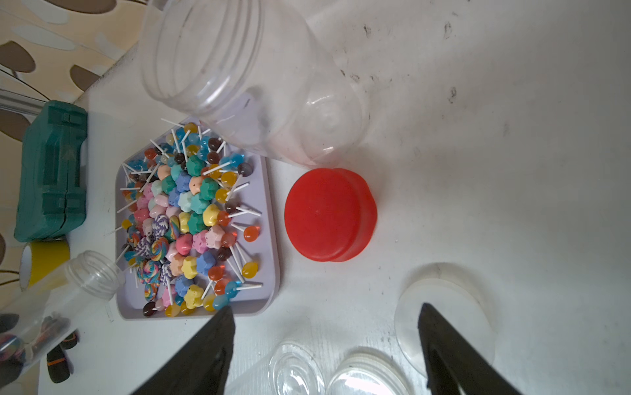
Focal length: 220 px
[request] For a two-finger grasp, how wide is the red lid located at [329, 204]? Answer in centimetres.
[reply] 7.0 centimetres.
[request] What distance separates the lilac tray located at [253, 301] from the red lid located at [329, 204]? Answer in centimetres.
[reply] 13.1 centimetres.
[request] Where along the depth axis is the lilac tray, counting from the camera? Answer in centimetres.
[reply] 21.6 centimetres.
